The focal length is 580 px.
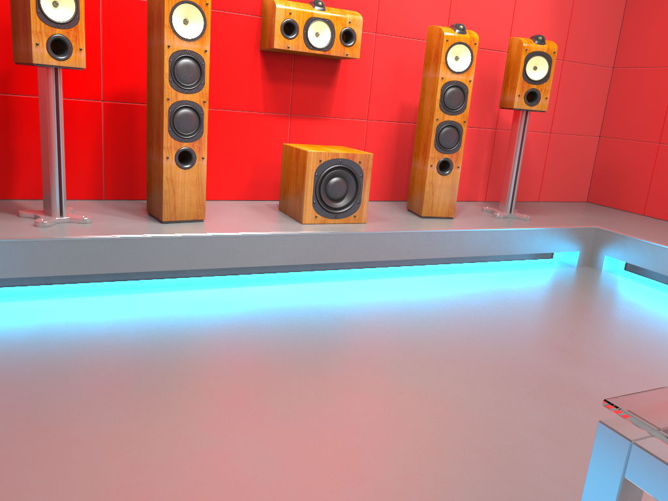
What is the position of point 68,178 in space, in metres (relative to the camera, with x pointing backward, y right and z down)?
(-2.91, -1.34, -0.36)

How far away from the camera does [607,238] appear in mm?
3410

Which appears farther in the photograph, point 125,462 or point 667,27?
point 667,27

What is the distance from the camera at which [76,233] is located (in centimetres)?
233

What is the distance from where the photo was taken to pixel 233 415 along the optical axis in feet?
5.20

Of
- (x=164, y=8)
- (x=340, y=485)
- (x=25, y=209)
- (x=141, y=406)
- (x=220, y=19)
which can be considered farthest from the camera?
(x=220, y=19)

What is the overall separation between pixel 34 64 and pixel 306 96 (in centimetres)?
149

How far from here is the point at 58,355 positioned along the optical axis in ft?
6.02

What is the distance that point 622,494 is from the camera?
358 mm

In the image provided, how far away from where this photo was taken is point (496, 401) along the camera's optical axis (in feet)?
5.86

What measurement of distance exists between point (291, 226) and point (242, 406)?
4.19 ft

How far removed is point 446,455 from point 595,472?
3.89ft

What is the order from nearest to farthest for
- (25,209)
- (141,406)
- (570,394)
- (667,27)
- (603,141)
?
(141,406)
(570,394)
(25,209)
(667,27)
(603,141)

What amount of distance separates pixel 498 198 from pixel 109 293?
9.10ft

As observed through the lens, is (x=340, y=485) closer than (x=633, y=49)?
Yes

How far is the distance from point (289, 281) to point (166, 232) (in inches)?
24.7

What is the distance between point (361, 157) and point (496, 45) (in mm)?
1549

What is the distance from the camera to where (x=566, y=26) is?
397cm

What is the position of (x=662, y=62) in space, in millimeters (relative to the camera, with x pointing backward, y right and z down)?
(-3904, 2216, -1266)

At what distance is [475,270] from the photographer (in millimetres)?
3237

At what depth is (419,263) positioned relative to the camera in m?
3.24

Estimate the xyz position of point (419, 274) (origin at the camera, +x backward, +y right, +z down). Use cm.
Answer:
(-307, 46, 13)

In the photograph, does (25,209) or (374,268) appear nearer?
(25,209)
